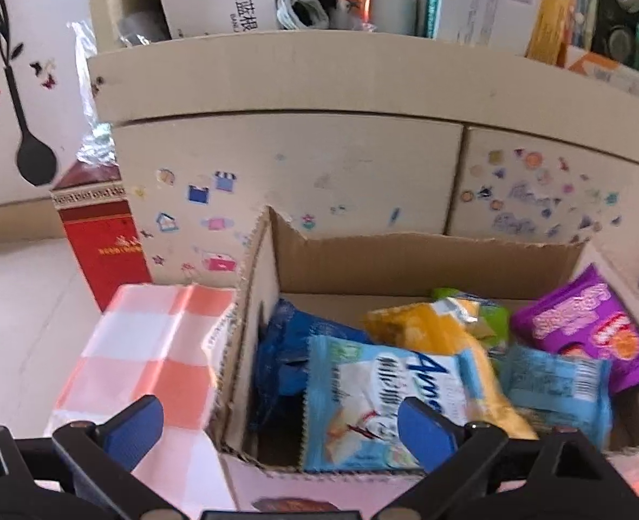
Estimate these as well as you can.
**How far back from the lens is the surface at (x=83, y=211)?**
509 mm

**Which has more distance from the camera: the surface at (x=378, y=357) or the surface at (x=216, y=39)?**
the surface at (x=216, y=39)

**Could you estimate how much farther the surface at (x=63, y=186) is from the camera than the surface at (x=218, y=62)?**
247 mm

